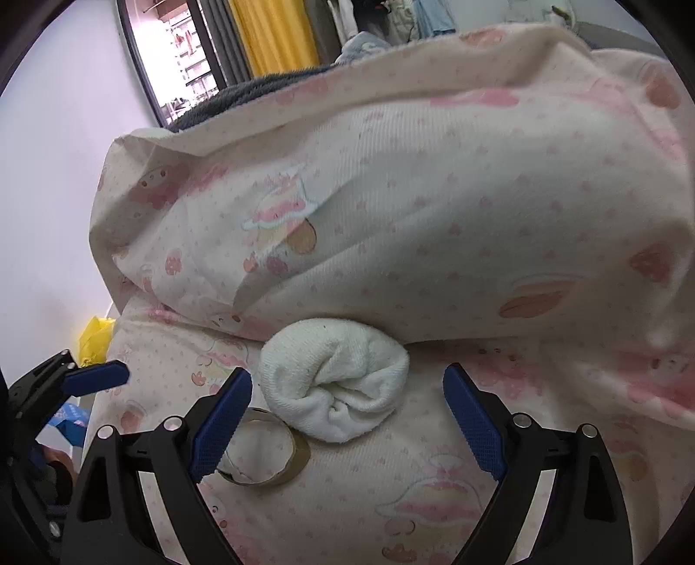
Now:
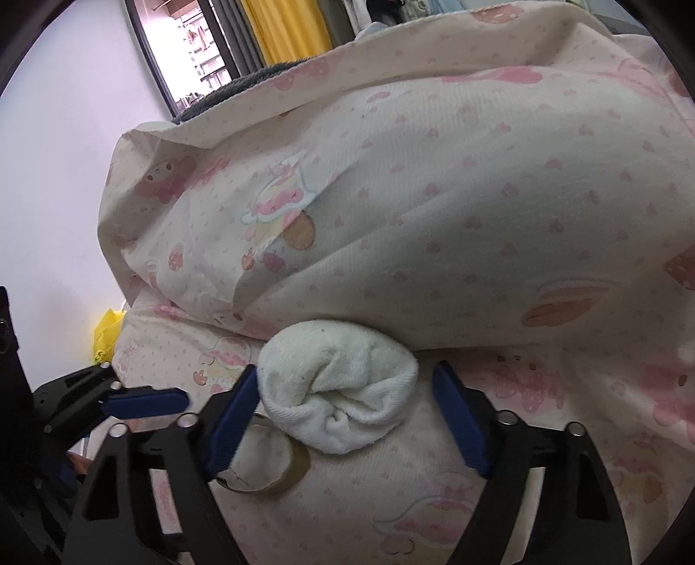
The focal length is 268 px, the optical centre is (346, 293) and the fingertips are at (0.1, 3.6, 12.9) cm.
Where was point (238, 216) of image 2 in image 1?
[239, 223]
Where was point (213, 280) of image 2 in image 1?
[214, 283]
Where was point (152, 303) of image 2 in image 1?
[145, 308]
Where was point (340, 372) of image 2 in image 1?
[343, 363]
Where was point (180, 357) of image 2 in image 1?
[176, 359]
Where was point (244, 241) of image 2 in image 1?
[246, 246]
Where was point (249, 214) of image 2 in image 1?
[249, 220]
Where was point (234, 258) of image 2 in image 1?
[236, 262]
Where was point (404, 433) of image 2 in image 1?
[397, 420]
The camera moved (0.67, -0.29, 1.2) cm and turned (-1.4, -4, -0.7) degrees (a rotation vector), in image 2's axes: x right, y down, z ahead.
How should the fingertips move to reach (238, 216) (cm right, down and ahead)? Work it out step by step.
In image 1: (239, 223)
Lens distortion: small
Corrected for the turn = (239, 223) rotated by (1.4, 4, 0.7) degrees = (260, 217)
Shift in x = 260 − 238 = 22 px
Pixels from centre = 260 − 346 = -86 px
Depth = (focal length × move right − pixels from centre × move ahead) / shift = (268 × 0.67 − (-86) × 1.2) / 22 = (179.56 − (-103.2)) / 22 = 282.76 / 22 = 12.9 cm
Right of the camera ≈ -5.7 cm
Down from the camera ≈ -4.1 cm
Offset = (right, down, depth) − fingertips = (-5.7, -4.1, 12.9) − (0.1, 3.6, 12.9) = (-5.8, -7.7, 0.0) cm
Would closing now pinch that exact spot? no
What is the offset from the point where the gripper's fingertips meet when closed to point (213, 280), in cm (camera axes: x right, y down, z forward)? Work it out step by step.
In image 1: (214, 283)
Lens distortion: small
Corrected for the turn = (214, 283) rotated by (1.4, 4, 0.7) degrees = (237, 275)
Shift in x = 237 − 213 = 24 px
Pixels from centre = 237 − 346 = -109 px
Depth = (focal length × move right − pixels from centre × move ahead) / shift = (268 × 0.67 − (-109) × 1.2) / 24 = (179.56 − (-130.8)) / 24 = 310.36 / 24 = 12.9 cm
Right of the camera ≈ -7.0 cm
Down from the camera ≈ -0.7 cm
Offset = (right, down, depth) − fingertips = (-7.0, -0.7, 12.9) − (0.1, 3.6, 12.9) = (-7.1, -4.3, 0.0) cm
Would closing now pinch that exact spot? no
